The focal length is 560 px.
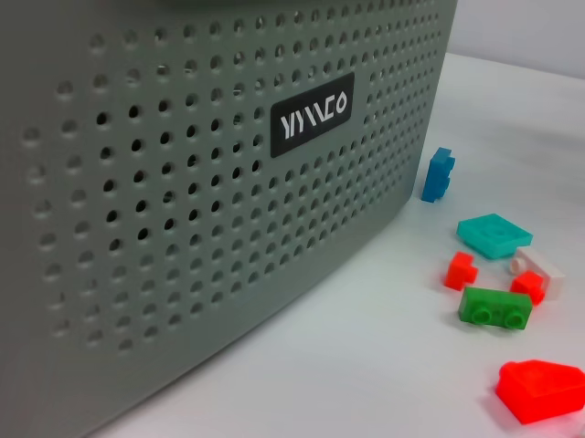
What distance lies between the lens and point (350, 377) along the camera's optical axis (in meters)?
0.245

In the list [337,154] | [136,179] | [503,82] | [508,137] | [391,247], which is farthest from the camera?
[503,82]

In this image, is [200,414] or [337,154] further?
[337,154]

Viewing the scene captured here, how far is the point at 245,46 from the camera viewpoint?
7.23 inches

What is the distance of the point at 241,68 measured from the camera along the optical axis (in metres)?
0.186

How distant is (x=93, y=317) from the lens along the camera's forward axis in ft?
0.585

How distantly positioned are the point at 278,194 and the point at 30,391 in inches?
4.45

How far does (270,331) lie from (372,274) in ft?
0.260

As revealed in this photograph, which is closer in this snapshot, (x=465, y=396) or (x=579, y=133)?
(x=465, y=396)

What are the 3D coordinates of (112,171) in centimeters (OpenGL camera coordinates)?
(-5.1, 1.5, -16.3)

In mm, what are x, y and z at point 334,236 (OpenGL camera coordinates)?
(24, -7, -283)

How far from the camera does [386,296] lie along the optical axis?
0.982ft

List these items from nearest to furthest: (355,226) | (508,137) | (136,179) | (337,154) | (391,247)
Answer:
(136,179)
(337,154)
(355,226)
(391,247)
(508,137)

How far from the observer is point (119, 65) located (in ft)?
0.496

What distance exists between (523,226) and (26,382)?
0.325 m

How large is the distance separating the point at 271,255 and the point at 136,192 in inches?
3.23

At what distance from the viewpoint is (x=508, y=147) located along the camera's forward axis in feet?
1.714

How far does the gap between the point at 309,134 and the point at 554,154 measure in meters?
0.368

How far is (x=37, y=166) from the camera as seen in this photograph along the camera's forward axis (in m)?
0.145

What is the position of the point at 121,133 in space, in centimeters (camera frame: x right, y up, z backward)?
(-4.8, 2.6, -16.1)

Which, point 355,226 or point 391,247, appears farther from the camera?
point 391,247

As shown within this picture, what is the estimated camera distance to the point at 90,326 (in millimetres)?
179

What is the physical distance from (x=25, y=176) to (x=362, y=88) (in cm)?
15.8
